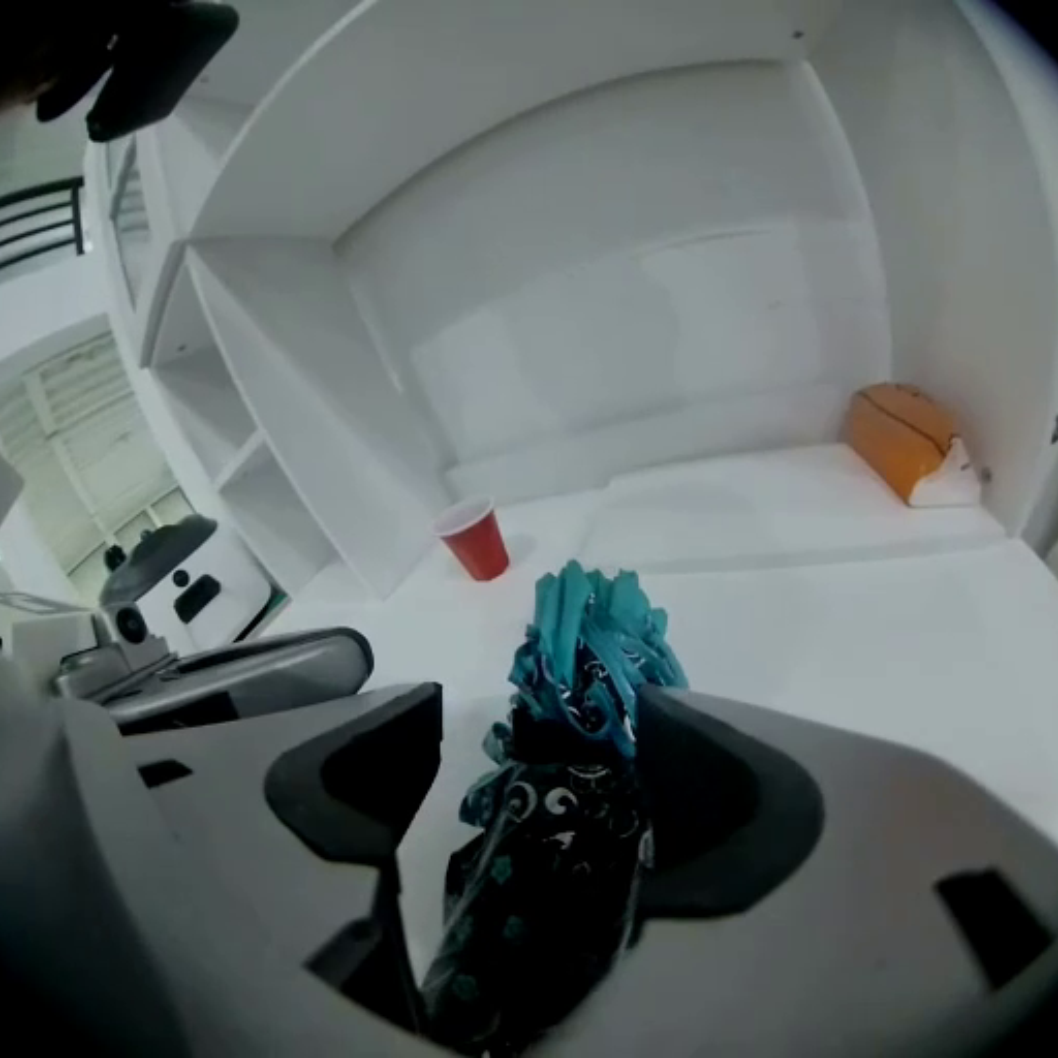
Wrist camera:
Operator: Roughly how long would you say the red cup at (474, 540) is?
Robot: About 9.8 cm, I think.
Operator: Ignore everything else; how wide is the red cup at (474, 540)?
Robot: My estimate is 6.2 cm.
